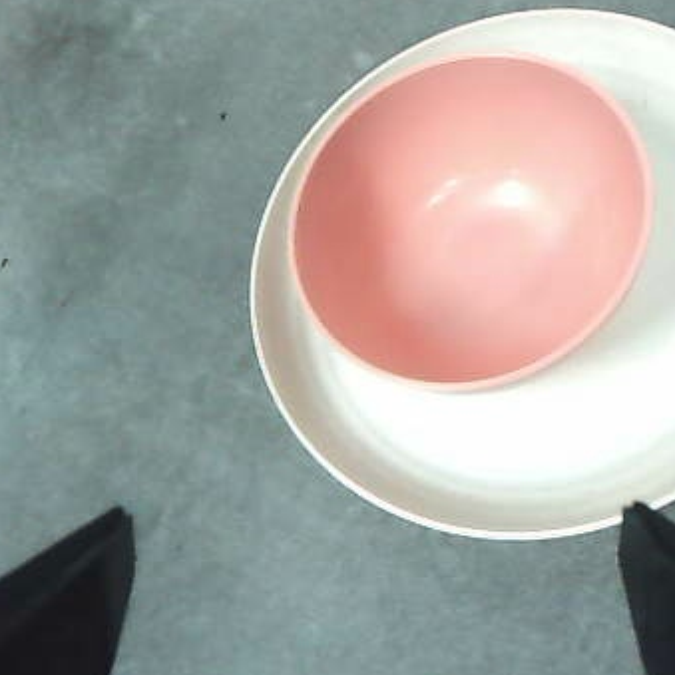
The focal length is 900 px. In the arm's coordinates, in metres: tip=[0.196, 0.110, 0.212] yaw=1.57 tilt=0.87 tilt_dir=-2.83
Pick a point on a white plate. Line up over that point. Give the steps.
White plate: pixel (664, 397)
Spot straight below the gripper: (582, 658)
Offset right in the picture ≈ 0.036 m
Offset up in the picture ≈ 0.082 m
Picture right, in the arm's axes = (cos(yaw), sin(yaw)) = (cos(1.57), sin(1.57)) = (0.001, 1.000)
Picture up, in the arm's axes = (-sin(yaw), cos(yaw)) = (-1.000, 0.001)
Move = offset right * picture right + offset up * picture up = 0.036 * (0.001, 1.000) + 0.082 * (-1.000, 0.001) = (-0.082, 0.036) m
Target = tip + move = (0.196, 0.110) + (-0.082, 0.036) = (0.114, 0.146) m
Distance to move = sqrt((-0.082)^2 + 0.036^2) = 0.090 m
Already lined up (within 0.02 m)? 0.090 >= 0.02, so no
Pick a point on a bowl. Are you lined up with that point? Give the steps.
Bowl: pixel (472, 208)
Spot straight below the gripper: (582, 658)
Offset right in the picture ≈ -0.026 m
Offset up in the picture ≈ 0.167 m
Picture right, in the arm's axes = (cos(yaw), sin(yaw)) = (cos(1.57), sin(1.57)) = (0.001, 1.000)
Picture up, in the arm's axes = (-sin(yaw), cos(yaw)) = (-1.000, 0.001)
Move = offset right * picture right + offset up * picture up = -0.026 * (0.001, 1.000) + 0.167 * (-1.000, 0.001) = (-0.167, -0.026) m
Target = tip + move = (0.196, 0.110) + (-0.167, -0.026) = (0.029, 0.084) m
Distance to move = sqrt((-0.167)^2 + (-0.026)^2) = 0.169 m
Lined up (within 0.02 m)? 0.169 >= 0.02, so no
